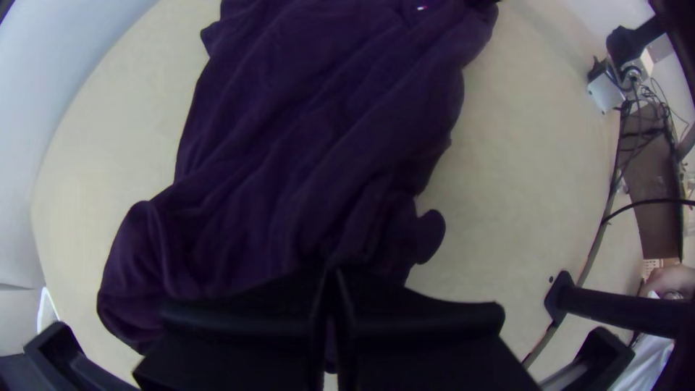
[request] Point 444,158 — depth?
[reply] 195 mm
[request] Now find how far point 307,30 is from point 149,157.
[reply] 204 mm
[request] Quick one: depth of point 428,63?
[reply] 171 mm
[request] which is nearer, point 149,157 or point 307,30
[reply] Point 307,30
[request] How far away from the viewer does point 263,86 sit?
[reply] 180 mm
[request] How much distance separates the camera from point 220,48?
[reply] 184 mm
[request] how far between point 428,63 and point 220,48
[reply] 185 mm
